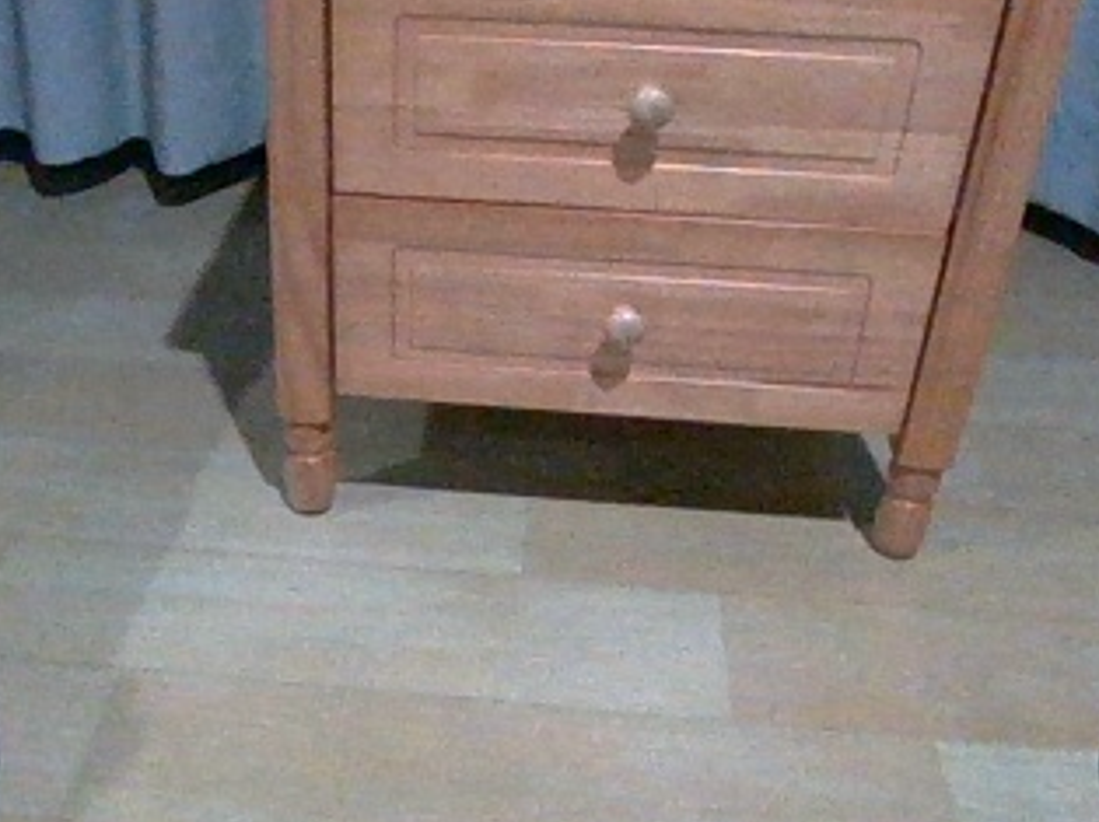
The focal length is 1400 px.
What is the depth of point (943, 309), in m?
0.812
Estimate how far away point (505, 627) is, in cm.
87.9
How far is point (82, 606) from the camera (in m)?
0.886
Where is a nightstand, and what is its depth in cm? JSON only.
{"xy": [673, 29], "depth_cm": 76.0}
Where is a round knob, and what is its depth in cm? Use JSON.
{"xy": [649, 106], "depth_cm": 77.6}
